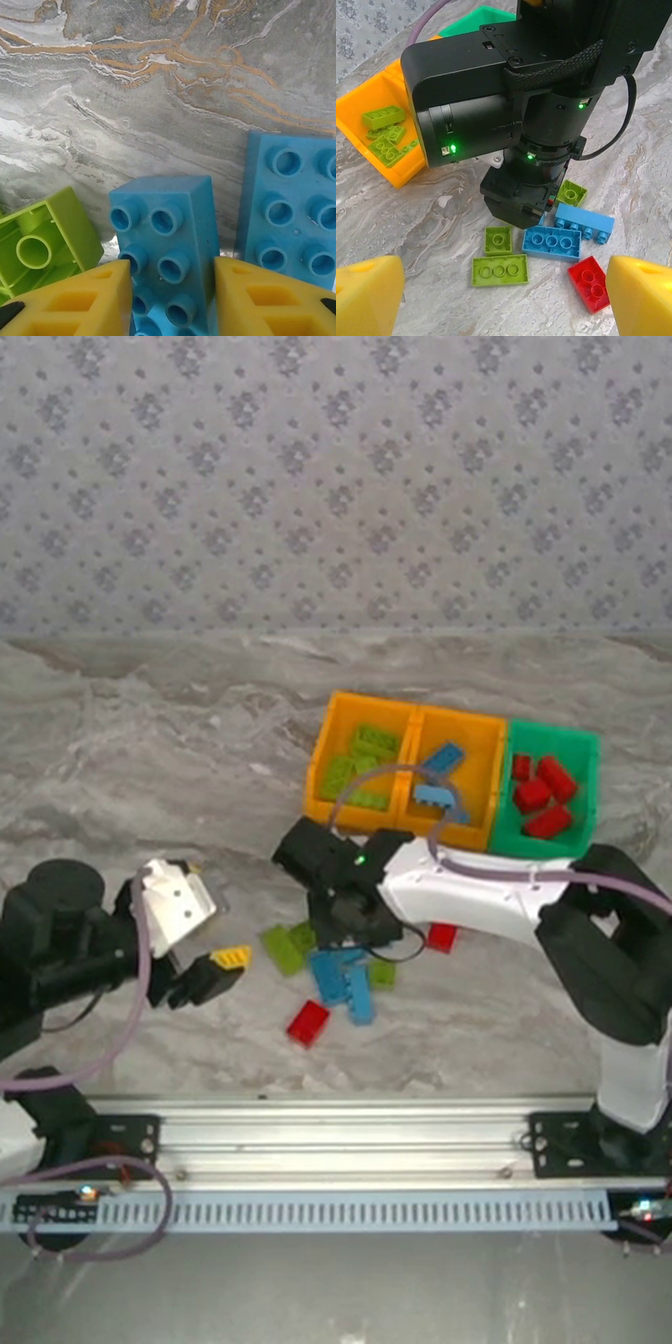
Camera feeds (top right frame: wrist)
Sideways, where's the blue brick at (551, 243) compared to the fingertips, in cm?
right by 5.6

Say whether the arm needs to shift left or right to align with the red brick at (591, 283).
right

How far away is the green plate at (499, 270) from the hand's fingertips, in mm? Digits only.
237

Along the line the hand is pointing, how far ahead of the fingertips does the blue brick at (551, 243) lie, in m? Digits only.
0.178

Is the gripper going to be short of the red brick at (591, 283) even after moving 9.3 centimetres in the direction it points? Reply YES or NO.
YES

